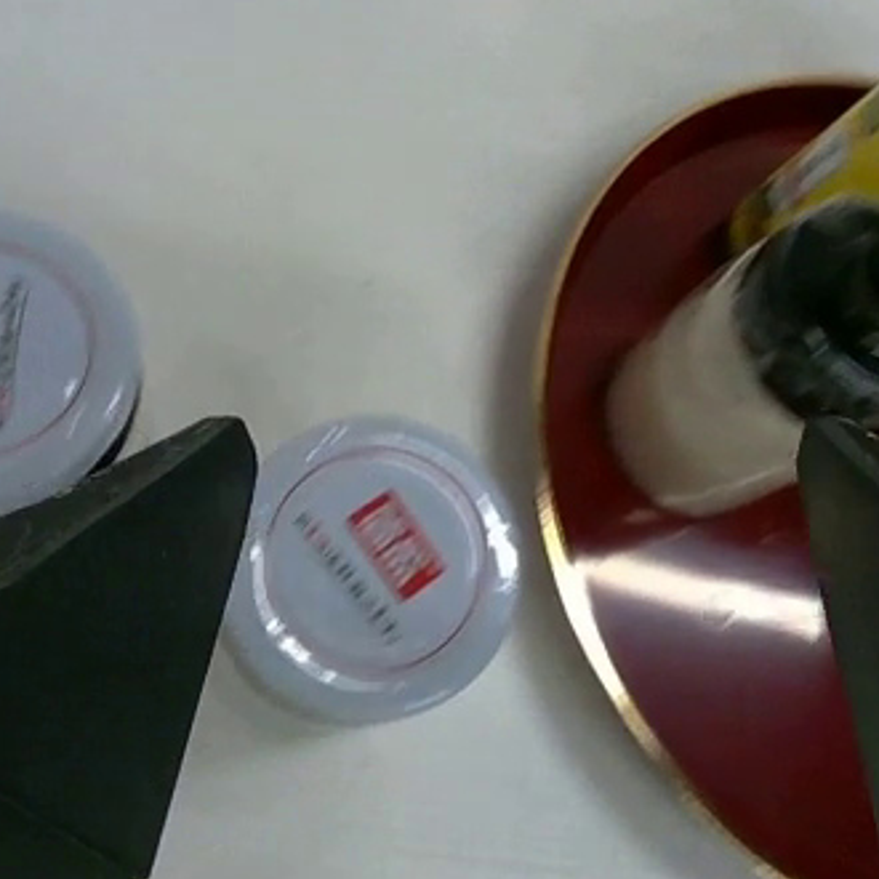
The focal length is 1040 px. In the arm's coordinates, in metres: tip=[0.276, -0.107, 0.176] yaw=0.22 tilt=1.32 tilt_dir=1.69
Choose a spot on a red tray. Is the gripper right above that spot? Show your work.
Red tray: pixel (696, 616)
Going straight down, the gripper lands at: (406, 547)
Error right in the picture ≈ 0.112 m
Error up in the picture ≈ 0.005 m, ignoring height (the point only appears below the landing spot because of the viewpoint)
Picture right, in the arm's axes = (cos(yaw), sin(yaw)) = (cos(0.22), sin(0.22)) = (0.976, 0.218)
Picture up, in the arm's axes = (-sin(yaw), cos(yaw)) = (-0.218, 0.976)
Move = error right · picture right + error up · picture up = 0.112 · (0.976, 0.218) + 0.005 · (-0.218, 0.976) = (0.108, 0.029) m
Target = tip + move = (0.276, -0.107) + (0.108, 0.029) = (0.384, -0.078) m
Length of the move = √(0.108² + 0.029²) = 0.112 m
Lined up (within 0.02 m)? 0.112 ≥ 0.02, so no
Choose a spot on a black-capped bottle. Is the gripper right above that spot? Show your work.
Black-capped bottle: pixel (845, 312)
Going straight down, the gripper lands at: (406, 547)
Error right in the picture ≈ 0.093 m
Error up in the picture ≈ 0.056 m
Picture right, in the arm's axes = (cos(yaw), sin(yaw)) = (cos(0.22), sin(0.22)) = (0.976, 0.218)
Picture up, in the arm's axes = (-sin(yaw), cos(yaw)) = (-0.218, 0.976)
Move = error right · picture right + error up · picture up = 0.093 · (0.976, 0.218) + 0.056 · (-0.218, 0.976) = (0.079, 0.075) m
Target = tip + move = (0.276, -0.107) + (0.079, 0.075) = (0.355, -0.032) m
Length of the move = √(0.079² + 0.075²) = 0.109 m
Lined up (within 0.02 m)? 0.109 ≥ 0.02, so no
